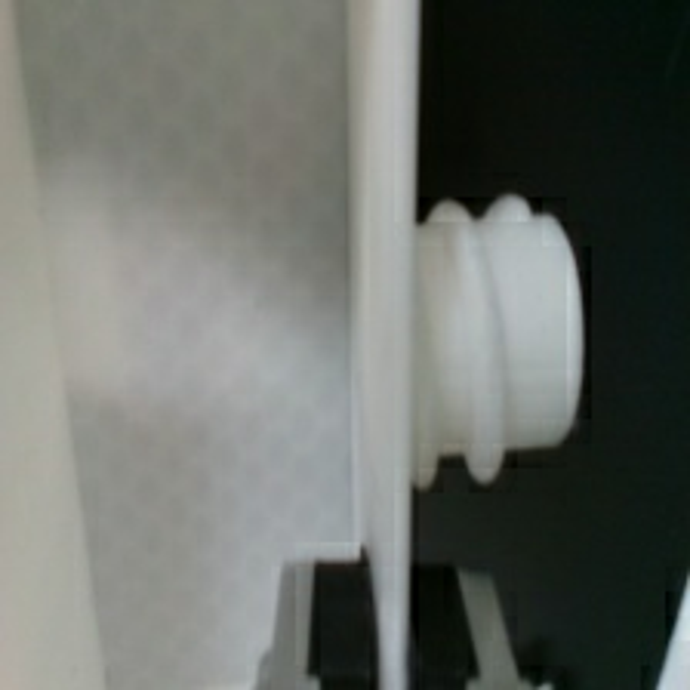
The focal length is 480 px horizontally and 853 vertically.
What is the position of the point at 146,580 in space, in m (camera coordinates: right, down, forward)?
(-0.049, 0.033, 0.117)

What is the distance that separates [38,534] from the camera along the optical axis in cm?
9.6

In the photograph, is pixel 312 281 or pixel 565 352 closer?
pixel 565 352

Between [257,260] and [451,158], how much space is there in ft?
0.135

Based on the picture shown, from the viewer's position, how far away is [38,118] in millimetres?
95

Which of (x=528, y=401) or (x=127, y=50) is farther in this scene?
(x=127, y=50)

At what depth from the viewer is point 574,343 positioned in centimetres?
6.9

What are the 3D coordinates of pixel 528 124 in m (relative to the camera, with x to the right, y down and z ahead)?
(0.037, -0.025, 0.100)

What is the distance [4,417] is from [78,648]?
38 mm

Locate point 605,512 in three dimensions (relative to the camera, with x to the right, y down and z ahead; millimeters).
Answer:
(63, 24, 121)

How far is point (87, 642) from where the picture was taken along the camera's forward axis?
4.46 inches

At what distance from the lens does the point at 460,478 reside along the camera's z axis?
11.5 centimetres

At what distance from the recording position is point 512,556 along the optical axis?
0.396 ft

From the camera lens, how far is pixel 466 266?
6.8 cm

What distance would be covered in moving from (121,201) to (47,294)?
0.019 m

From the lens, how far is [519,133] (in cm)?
10.0

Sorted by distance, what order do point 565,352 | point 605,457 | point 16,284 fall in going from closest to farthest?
point 565,352, point 16,284, point 605,457

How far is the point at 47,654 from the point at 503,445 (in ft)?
0.301

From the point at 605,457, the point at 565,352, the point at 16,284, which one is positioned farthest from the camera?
the point at 605,457

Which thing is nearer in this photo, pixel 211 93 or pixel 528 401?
pixel 528 401

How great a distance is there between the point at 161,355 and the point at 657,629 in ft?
0.434

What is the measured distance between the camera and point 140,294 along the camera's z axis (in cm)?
10.2

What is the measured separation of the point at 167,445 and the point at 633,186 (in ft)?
0.351
